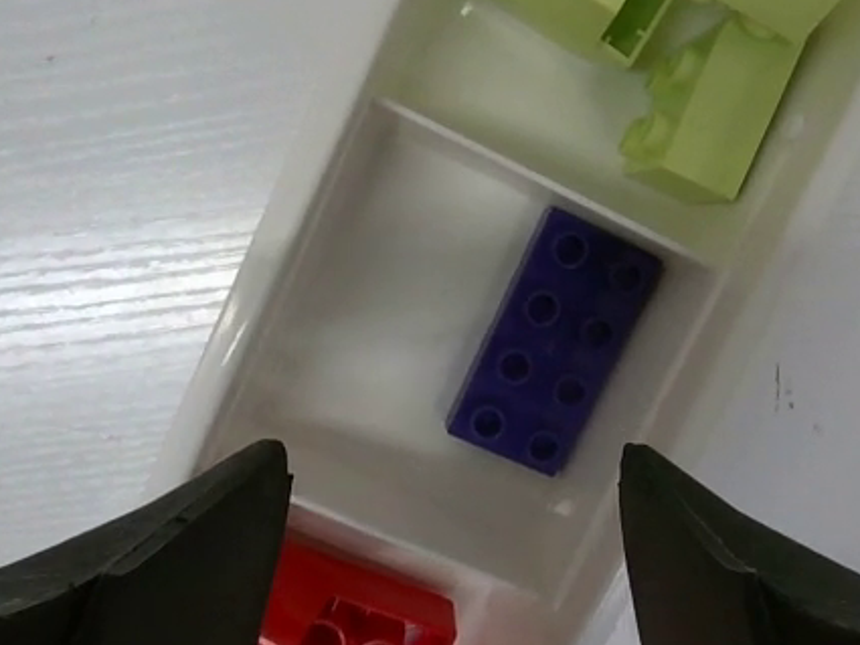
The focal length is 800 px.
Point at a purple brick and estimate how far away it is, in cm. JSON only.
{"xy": [581, 286], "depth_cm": 20.1}
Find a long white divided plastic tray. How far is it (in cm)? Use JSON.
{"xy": [349, 263], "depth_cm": 20.5}
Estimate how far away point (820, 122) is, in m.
0.160
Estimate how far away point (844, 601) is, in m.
0.076
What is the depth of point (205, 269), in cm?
20.6
